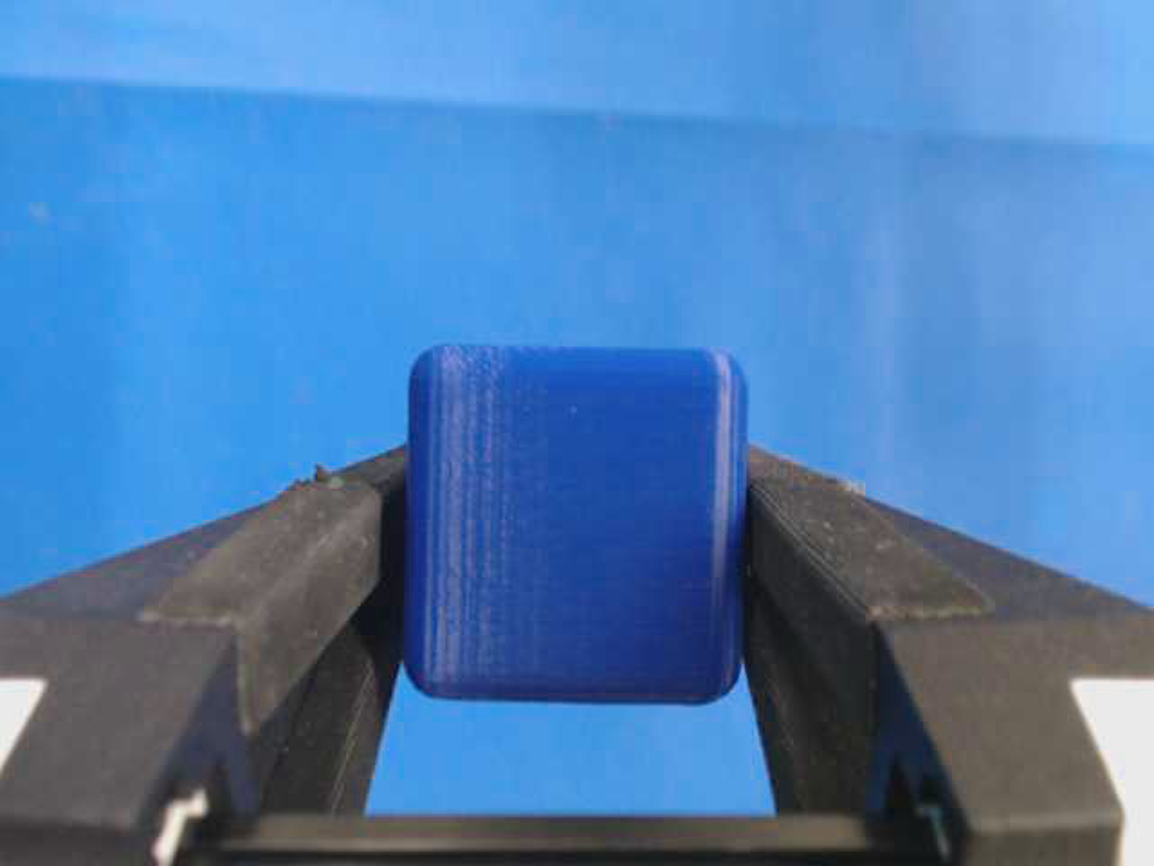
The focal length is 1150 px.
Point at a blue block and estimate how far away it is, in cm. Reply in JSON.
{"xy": [572, 524], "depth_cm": 12.8}
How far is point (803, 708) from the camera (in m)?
0.129
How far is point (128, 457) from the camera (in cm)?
33.6
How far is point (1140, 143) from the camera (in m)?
0.355
